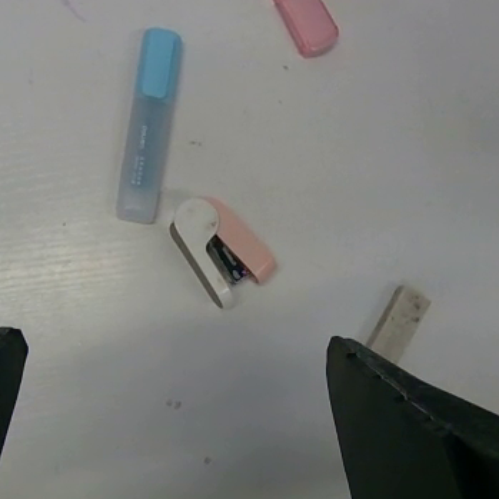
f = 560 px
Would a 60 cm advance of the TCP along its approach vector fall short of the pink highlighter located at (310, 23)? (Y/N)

N

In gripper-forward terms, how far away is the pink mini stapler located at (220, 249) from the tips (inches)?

Estimated 5.5 in.

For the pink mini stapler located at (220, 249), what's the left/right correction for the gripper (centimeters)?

It's 2.0 cm right.

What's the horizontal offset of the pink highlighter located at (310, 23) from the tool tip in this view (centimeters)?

Estimate: 7.6 cm right.

